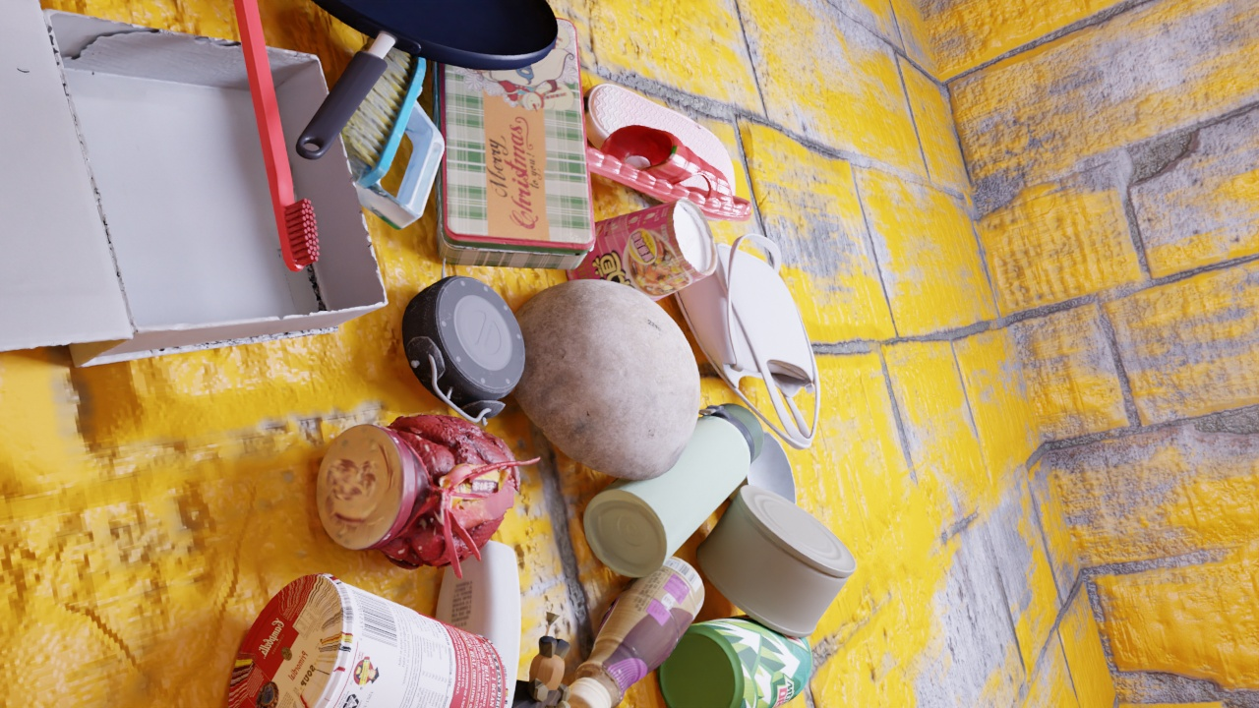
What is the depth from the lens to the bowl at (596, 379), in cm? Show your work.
Edges: (610, 281), (610, 477)
True size across the line of sight ≈ 15.4 cm
Size in the image = 477 − 281 = 196 px
Focal length ≈ 900 px
Depth = focal length × true size / size in the image = 900 × 15.4 / 196 = 70.7 cm
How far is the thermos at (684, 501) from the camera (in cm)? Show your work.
Edges: (599, 560), (749, 410)
True size across the line of sight ≈ 18.7 cm
Size in the image = √((749 − 599)² + (560 − 410)²) = 212 px
Depth = focal length × true size / size in the image = 900 × 18.7 / 212 = 79.4 cm
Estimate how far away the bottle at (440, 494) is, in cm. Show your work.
Edges: (322, 461), (538, 461)
True size across the line of sight ≈ 12.9 cm
Size in the image = 538 − 322 = 216 px
Depth = focal length × true size / size in the image = 900 × 12.9 / 216 = 53.8 cm
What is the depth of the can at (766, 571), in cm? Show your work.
Edges: (717, 522), (832, 602)
True size across the line of sight ≈ 12.8 cm
Size in the image = √((832 − 717)² + (602 − 522)²) = 140 px
Depth = focal length × true size / size in the image = 900 × 12.8 / 140 = 82.3 cm
